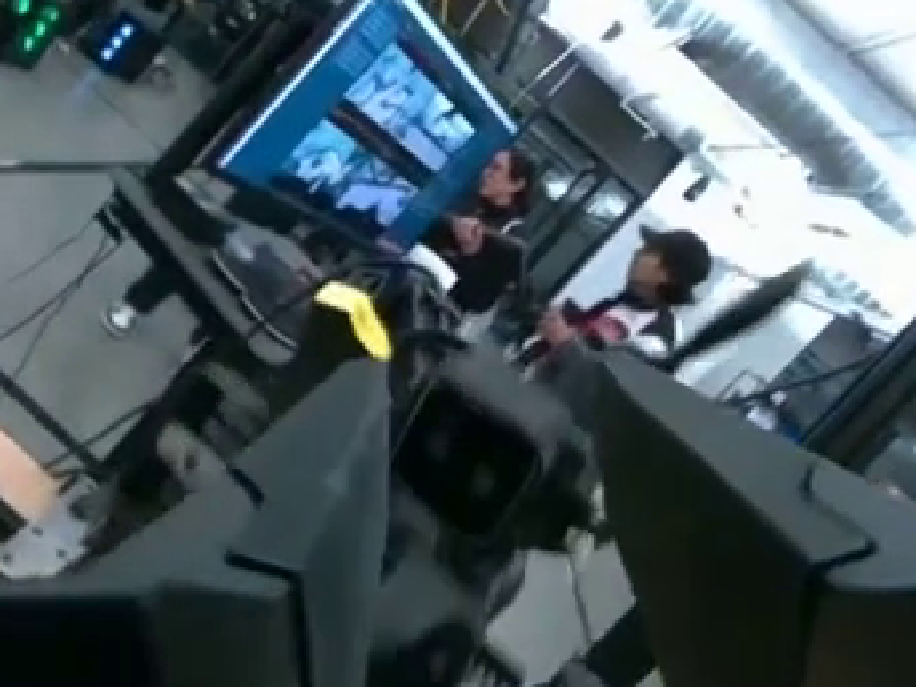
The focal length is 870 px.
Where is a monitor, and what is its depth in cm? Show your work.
Position in the image: (376, 134)
Endpoints: (310, 211), (453, 46)
Size in pixels = √((453 - 310)² + (211 - 46)²) = 218 px
Physical size ≈ 38.8 cm
Distance from the camera = focal length · physical size / size in pixels = 870 · 38.8 / 218 = 154.8 cm
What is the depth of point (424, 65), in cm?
149.8
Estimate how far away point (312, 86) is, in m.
1.34
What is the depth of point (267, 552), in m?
0.06
